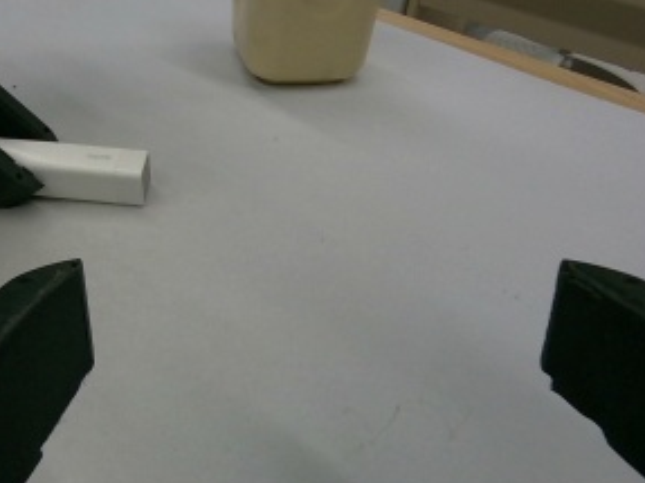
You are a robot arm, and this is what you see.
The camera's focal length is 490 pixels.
For the surface at (x=556, y=30) versus the cream cup at (x=306, y=28), closer to the camera is the cream cup at (x=306, y=28).
For the surface at (x=335, y=284) versus the surface at (x=549, y=12), closer to the camera is the surface at (x=335, y=284).
For the surface at (x=223, y=434) versus the surface at (x=376, y=230), closer to the camera is the surface at (x=223, y=434).
The depth of the surface at (x=122, y=232) is 20.2 cm.
Along the camera's viewing axis, the surface at (x=189, y=234) is 20.8 cm out.
From the surface at (x=122, y=232) to the cream cup at (x=306, y=28) it is 16.6 cm.
